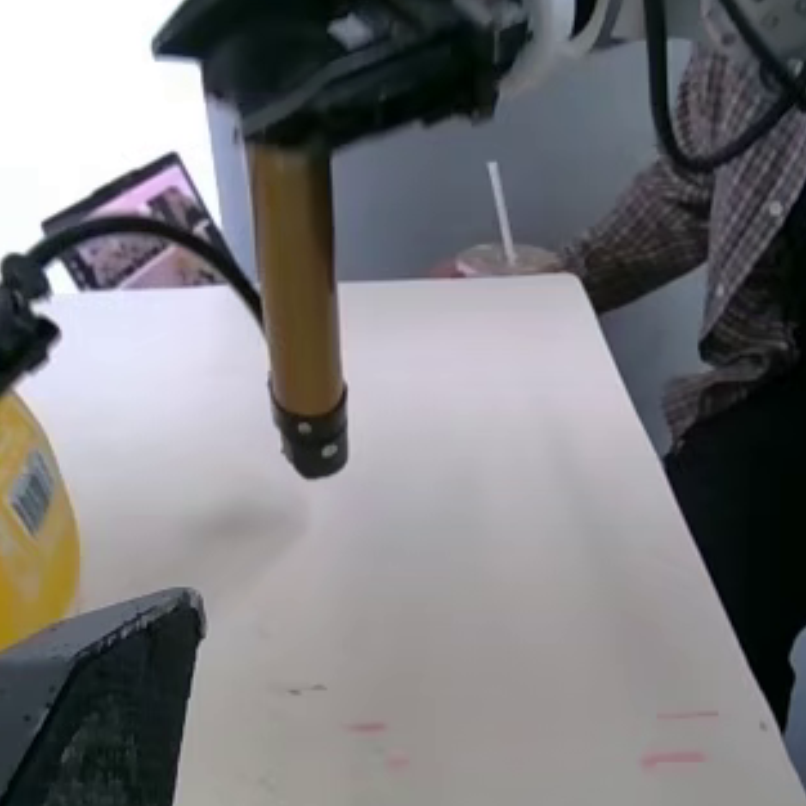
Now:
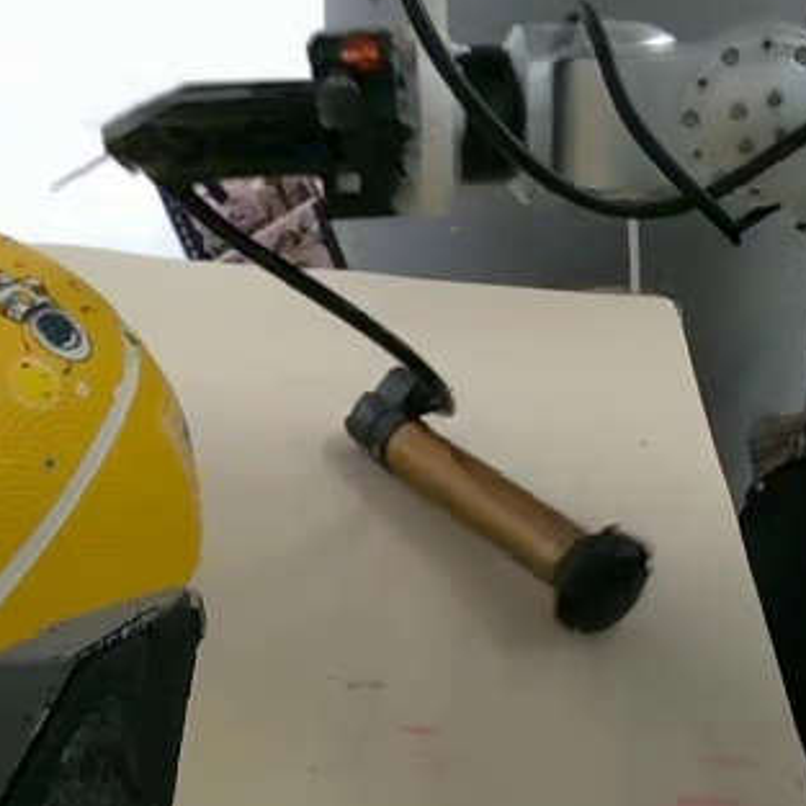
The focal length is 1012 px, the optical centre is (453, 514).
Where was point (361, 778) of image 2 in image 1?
[313, 787]
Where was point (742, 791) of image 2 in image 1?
[707, 745]
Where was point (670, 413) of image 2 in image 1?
[583, 383]
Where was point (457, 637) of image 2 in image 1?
[395, 630]
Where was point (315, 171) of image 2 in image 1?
moved
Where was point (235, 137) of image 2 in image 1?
moved
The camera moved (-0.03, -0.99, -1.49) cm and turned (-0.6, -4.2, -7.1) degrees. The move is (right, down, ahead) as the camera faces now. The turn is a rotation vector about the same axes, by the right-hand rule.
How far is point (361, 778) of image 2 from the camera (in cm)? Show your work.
In image 1: (313, 787)
Lens distortion: small
Without the rotation = (313, 787) rotated by (0.6, 4.2, 7.1) degrees = (357, 759)
Shift in y = 759 − 778 = -19 px
Pixels from centre = 759 − 514 = 245 px
Depth = (focal length × move down − pixels from centre × move ahead) ÷ shift = (1012 × (-0.99) − 245 × (-1.49)) ÷ (-19) = (-1001.88 − (-365.05)) ÷ (-19) = -636.83 ÷ (-19) = 33.5 cm
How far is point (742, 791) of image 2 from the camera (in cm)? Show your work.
In image 1: (707, 745)
Lens distortion: small
Without the rotation = (707, 745) rotated by (0.6, 4.2, 7.1) degrees = (756, 773)
Shift in y = 773 − 791 = -18 px
Pixels from centre = 773 − 514 = 259 px
Depth = (focal length × move down − pixels from centre × move ahead) ÷ shift = (1012 × (-0.99) − 259 × (-1.49)) ÷ (-18) = (-1001.88 − (-385.91)) ÷ (-18) = -615.97 ÷ (-18) = 34.2 cm
